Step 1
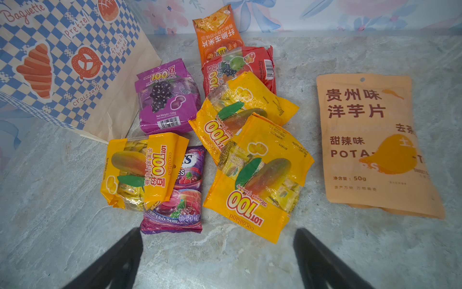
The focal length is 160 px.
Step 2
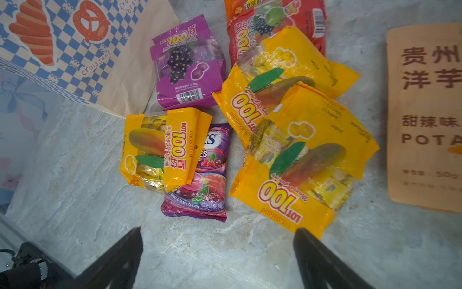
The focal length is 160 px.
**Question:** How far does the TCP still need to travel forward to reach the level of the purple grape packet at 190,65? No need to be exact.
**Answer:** Roughly 28 cm.

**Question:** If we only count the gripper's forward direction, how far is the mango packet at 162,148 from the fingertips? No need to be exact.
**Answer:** Roughly 19 cm.

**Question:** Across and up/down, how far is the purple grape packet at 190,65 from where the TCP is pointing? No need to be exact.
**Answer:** 6 cm left, 8 cm up.

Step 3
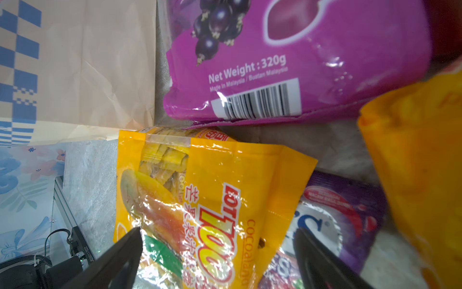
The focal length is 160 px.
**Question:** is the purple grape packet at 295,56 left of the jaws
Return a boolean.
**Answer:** False

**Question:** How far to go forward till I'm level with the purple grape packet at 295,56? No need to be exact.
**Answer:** Roughly 2 cm.

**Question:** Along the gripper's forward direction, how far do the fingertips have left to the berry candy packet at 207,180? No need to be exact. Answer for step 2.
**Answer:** Roughly 16 cm.

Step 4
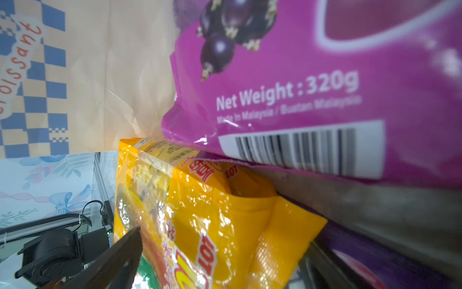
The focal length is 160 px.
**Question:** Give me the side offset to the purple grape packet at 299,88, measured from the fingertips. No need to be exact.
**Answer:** 2 cm right.

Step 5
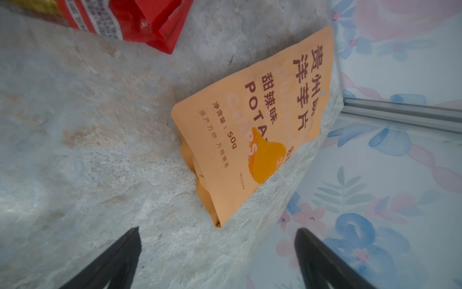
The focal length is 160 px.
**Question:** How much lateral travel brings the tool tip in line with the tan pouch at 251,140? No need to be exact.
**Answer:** 3 cm right.

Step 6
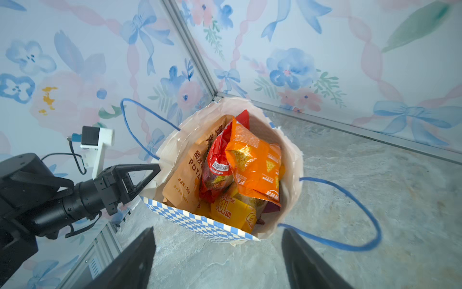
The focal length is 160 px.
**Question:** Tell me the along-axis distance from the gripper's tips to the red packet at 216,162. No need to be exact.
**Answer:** Roughly 22 cm.

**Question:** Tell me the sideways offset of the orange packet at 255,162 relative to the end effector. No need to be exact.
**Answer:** 6 cm right.

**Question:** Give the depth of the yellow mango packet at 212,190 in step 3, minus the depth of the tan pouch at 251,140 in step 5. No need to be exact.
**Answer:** -6 cm.

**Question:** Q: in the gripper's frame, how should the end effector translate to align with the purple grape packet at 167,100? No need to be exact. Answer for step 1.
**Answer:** 13 cm left, 1 cm up.

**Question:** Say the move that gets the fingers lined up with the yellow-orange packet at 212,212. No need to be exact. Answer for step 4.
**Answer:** 0 cm left, 3 cm up.

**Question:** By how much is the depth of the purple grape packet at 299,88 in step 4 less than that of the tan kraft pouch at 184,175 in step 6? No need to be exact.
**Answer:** 27 cm.

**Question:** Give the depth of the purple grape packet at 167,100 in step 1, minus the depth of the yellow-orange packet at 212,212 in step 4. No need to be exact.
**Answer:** 30 cm.

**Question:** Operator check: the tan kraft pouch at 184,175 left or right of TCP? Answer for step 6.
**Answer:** Left.

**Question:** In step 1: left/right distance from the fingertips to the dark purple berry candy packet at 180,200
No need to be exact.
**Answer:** 8 cm left.

